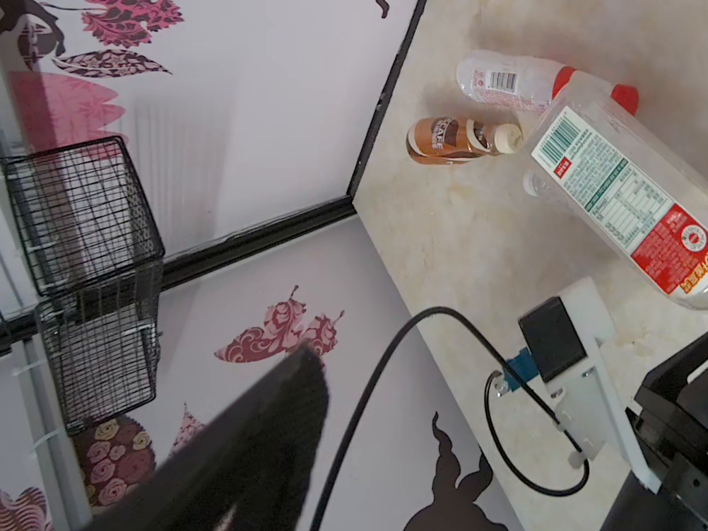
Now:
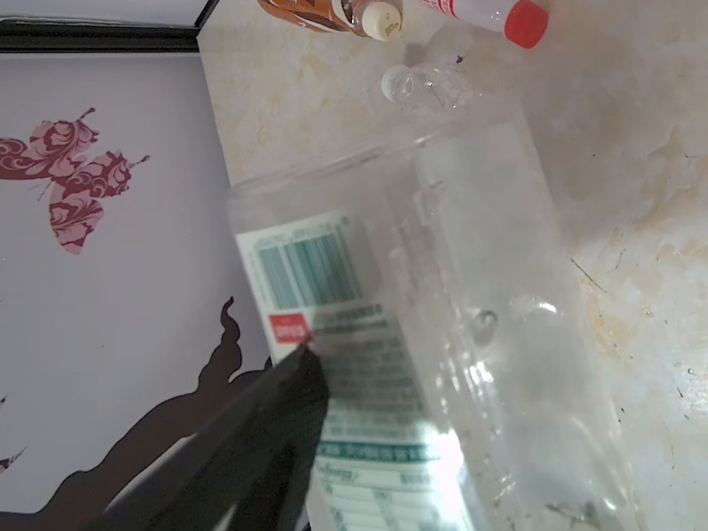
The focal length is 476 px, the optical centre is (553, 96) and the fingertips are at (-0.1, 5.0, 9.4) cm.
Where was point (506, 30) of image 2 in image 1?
[611, 113]
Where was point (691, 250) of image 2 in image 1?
out of view
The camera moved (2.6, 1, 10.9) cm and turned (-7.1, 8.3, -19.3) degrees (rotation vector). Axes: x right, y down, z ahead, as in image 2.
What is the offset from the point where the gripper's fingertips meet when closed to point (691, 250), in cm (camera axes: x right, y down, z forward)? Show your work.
In image 1: out of view, so can't triangulate
Depth by eye ≈ 29.6 cm
Right of the camera ≈ 8.6 cm
Down from the camera ≈ 9.0 cm
Offset = (right, down, depth) − fingertips = (8.6, 9.0, 29.6) − (-0.1, 5.0, 9.4) = (8.7, 4.0, 20.2) cm
Between the fingers? no
